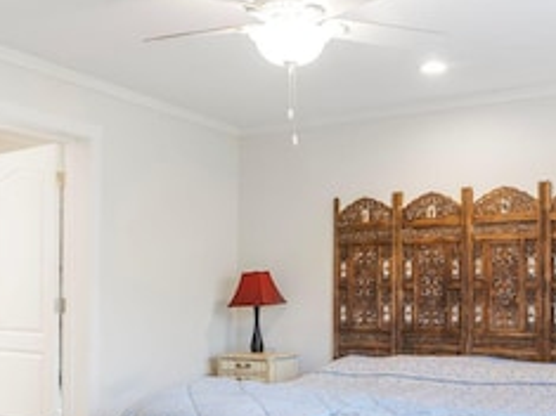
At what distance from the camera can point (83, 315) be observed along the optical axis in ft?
15.5

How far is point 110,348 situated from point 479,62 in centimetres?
300

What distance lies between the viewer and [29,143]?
219 inches

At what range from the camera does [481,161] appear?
5.05 m

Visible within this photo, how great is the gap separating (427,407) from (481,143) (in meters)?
2.41

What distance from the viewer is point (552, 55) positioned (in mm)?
4196

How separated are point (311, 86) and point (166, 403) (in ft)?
7.86

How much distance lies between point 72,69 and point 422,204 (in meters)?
2.53

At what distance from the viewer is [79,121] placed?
15.7ft

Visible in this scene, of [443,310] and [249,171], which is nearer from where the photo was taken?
[443,310]

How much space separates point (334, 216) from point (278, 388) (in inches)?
83.6

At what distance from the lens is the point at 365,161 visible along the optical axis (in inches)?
219

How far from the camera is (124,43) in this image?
4.21 meters

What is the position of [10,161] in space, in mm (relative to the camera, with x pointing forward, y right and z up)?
(5259, -1841, 298)

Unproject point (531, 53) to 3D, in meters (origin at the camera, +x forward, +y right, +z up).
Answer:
(4.16, 1.48, 0.89)

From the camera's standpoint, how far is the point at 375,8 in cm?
354

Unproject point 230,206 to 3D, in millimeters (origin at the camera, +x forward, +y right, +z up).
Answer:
(6110, -375, -9)

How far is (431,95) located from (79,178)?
2.47 meters

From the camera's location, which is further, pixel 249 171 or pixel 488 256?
pixel 249 171

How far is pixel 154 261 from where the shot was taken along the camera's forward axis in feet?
17.3
